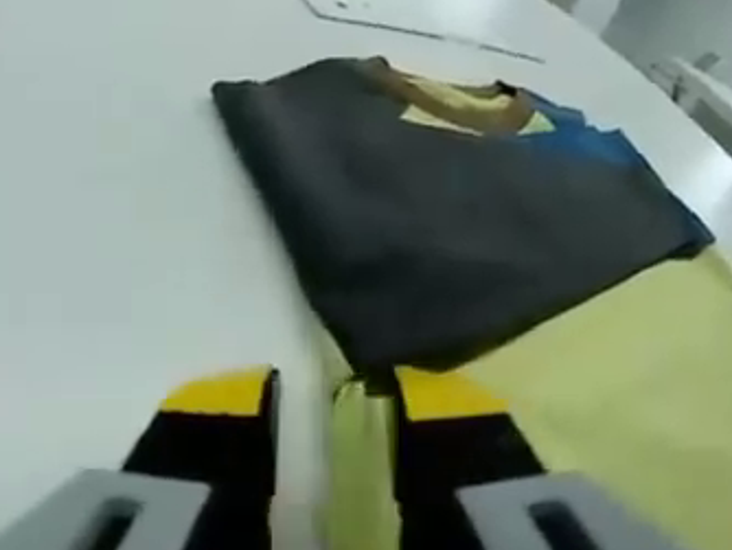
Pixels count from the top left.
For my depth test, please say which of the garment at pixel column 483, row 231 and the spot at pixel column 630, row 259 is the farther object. The spot at pixel column 630, row 259
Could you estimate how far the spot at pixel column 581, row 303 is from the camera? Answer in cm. 20.2 cm
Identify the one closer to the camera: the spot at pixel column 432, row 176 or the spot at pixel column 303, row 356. The spot at pixel column 303, row 356
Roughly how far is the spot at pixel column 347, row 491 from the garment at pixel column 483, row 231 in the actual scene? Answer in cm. 12.6 cm
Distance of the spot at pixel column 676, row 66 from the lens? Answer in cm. 182.7 cm
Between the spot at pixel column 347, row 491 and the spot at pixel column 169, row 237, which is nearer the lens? The spot at pixel column 347, row 491
